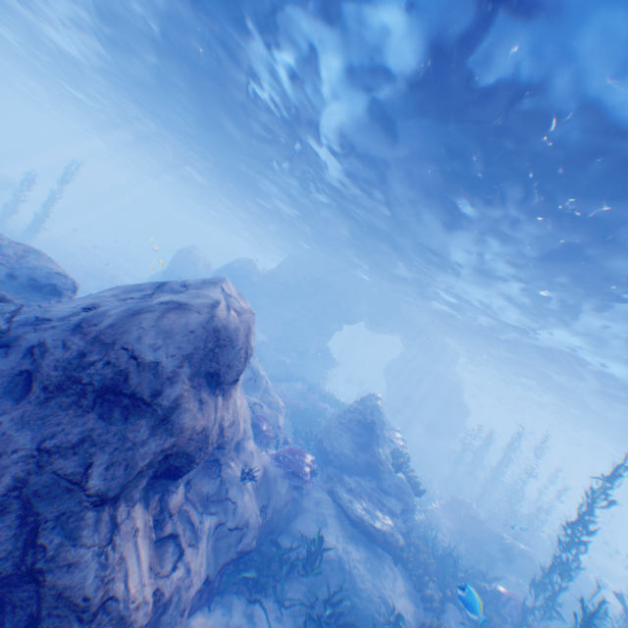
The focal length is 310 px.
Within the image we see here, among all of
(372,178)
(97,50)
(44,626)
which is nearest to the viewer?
(44,626)

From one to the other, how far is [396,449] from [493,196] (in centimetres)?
1141

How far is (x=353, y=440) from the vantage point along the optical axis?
45.5 ft

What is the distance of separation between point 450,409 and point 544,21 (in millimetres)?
33846

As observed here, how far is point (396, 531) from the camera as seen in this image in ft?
35.2

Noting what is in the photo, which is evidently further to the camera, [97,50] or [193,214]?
[193,214]

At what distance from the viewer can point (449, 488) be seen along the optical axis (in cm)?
2591

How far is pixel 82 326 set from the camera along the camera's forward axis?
16.5ft

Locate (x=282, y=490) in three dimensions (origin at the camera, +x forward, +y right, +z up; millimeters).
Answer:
(9305, -945, -5219)

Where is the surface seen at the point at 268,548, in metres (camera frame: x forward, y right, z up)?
(8.71, -1.27, -6.49)

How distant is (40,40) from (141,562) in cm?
3094

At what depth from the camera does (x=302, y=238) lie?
97.5 feet

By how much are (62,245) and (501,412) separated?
87.8 metres

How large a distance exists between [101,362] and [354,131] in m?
11.0

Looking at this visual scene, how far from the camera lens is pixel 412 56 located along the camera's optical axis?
7.67 meters

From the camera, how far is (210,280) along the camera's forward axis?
7125mm

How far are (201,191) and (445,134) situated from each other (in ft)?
106

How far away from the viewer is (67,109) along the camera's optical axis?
35.4 meters

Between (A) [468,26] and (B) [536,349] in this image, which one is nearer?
(A) [468,26]

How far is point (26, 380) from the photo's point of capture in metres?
4.56

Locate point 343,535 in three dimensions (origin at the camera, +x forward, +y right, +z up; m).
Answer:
(9.68, 0.92, -6.82)

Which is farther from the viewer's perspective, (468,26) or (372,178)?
(372,178)

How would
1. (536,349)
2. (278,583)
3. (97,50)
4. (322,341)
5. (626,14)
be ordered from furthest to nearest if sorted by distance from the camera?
(322,341), (536,349), (97,50), (278,583), (626,14)
